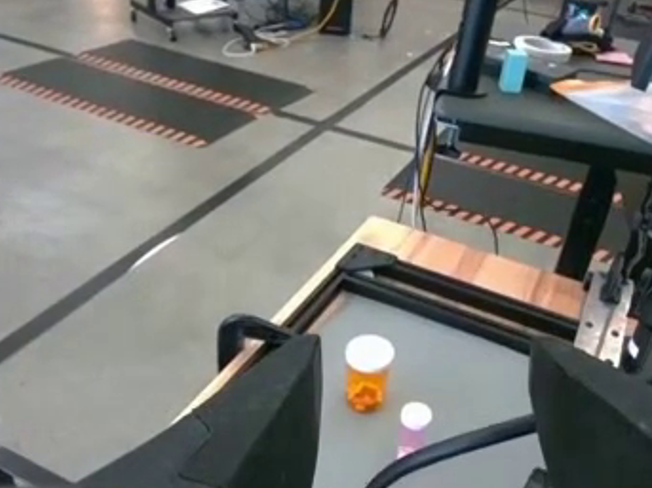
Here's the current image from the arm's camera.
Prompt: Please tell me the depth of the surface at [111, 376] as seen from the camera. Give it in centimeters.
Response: 174.1 cm

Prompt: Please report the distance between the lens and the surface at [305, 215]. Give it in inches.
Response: 96.2 in

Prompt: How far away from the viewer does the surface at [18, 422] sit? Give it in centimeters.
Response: 161.1 cm

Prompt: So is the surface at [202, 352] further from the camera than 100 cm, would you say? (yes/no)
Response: yes

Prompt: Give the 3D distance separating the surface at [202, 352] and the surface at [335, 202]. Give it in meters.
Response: 0.948 m

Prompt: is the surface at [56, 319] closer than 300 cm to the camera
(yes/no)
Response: yes

